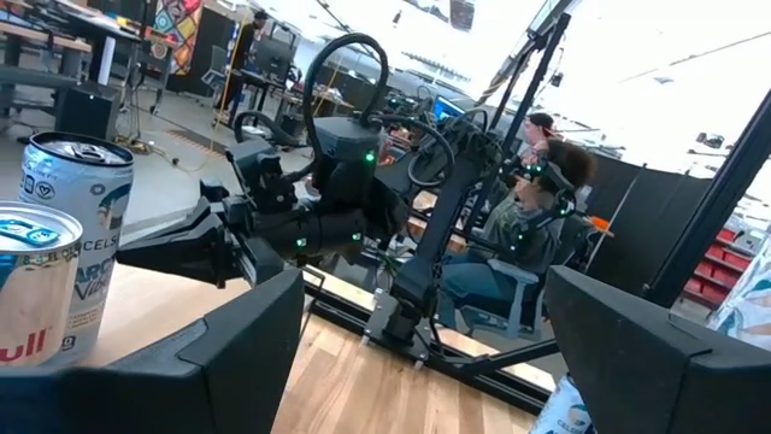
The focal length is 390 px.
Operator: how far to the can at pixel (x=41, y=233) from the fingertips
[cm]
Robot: 19.9 cm
